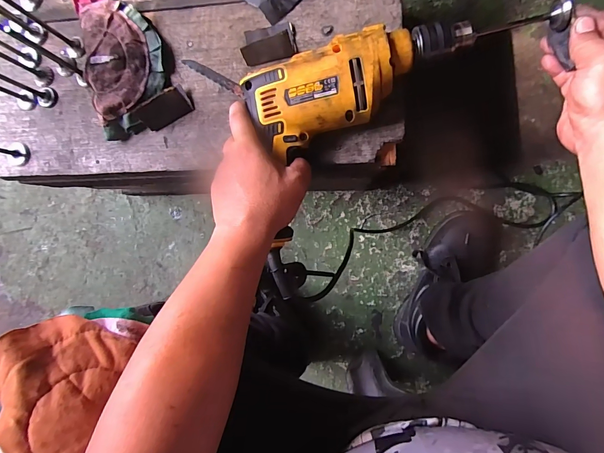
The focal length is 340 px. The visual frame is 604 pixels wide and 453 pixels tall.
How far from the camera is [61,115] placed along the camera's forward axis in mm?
429

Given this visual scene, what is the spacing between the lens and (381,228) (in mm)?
688

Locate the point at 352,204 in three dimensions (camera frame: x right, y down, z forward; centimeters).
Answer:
(10.2, -4.6, 69.4)

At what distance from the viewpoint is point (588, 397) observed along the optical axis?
29.6 centimetres

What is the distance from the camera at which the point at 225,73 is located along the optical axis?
0.41 meters

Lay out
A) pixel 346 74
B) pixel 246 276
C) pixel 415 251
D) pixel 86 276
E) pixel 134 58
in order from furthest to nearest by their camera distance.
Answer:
1. pixel 86 276
2. pixel 415 251
3. pixel 134 58
4. pixel 346 74
5. pixel 246 276

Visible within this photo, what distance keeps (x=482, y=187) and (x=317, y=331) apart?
0.43m

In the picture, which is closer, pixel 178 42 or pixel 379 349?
pixel 178 42

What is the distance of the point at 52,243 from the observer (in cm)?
74.1

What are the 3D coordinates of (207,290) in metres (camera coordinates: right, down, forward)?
(-0.076, 0.052, 0.271)

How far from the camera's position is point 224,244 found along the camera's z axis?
297mm

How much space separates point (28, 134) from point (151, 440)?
0.43 metres

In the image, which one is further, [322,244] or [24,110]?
[322,244]

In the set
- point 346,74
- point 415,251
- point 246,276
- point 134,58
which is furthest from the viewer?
point 415,251

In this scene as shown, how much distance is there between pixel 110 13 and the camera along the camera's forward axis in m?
0.40

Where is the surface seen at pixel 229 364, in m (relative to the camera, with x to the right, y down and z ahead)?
(-0.057, 0.109, 0.267)

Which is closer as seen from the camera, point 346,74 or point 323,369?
point 346,74

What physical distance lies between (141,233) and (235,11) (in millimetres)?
505

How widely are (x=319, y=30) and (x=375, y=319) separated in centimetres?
52.5

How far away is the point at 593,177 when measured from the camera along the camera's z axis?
301mm

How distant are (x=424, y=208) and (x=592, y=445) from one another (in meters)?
0.46

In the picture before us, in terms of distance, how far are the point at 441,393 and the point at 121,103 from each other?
1.600 ft

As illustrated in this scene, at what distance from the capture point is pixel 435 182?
2.222 ft
